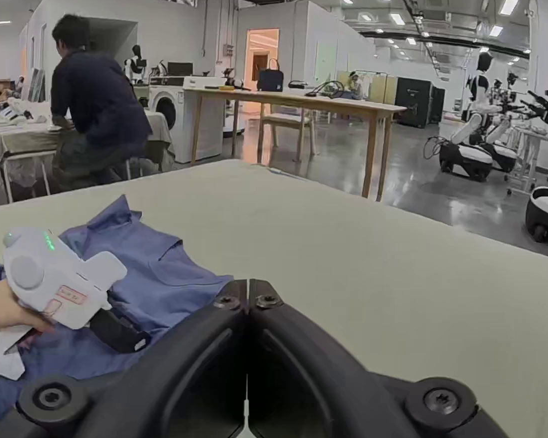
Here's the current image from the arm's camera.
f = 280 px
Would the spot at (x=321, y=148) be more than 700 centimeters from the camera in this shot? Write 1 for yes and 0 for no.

0

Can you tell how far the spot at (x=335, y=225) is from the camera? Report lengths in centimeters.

77.2

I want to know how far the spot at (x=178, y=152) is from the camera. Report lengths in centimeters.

254.7

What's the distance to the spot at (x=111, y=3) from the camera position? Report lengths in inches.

178.9

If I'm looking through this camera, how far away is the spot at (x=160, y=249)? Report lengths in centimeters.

56.5

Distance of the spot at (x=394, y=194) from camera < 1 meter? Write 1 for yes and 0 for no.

0

